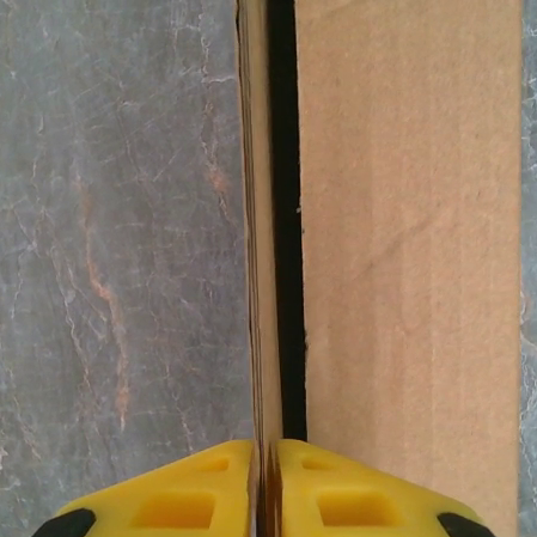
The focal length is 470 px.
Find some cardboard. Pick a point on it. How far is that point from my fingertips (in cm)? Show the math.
Where the fingertips would meet: at (263, 462), depth ≈ 9.4 cm
Cardboard: at (410, 83), depth ≈ 10.3 cm
Forward = object depth − fingertip depth = 10.3 − 9.4 = 0.9 cm
Right of the fingertips ≈ 3.3 cm
Down from the fingertips ≈ -8.0 cm
Total distance = √(forward² + right² + down²) = √(0.9² + 3.3² + (-8.0)²) = 8.7 cm
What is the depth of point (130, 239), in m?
0.317
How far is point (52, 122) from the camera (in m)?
0.328
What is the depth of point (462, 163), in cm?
10.4
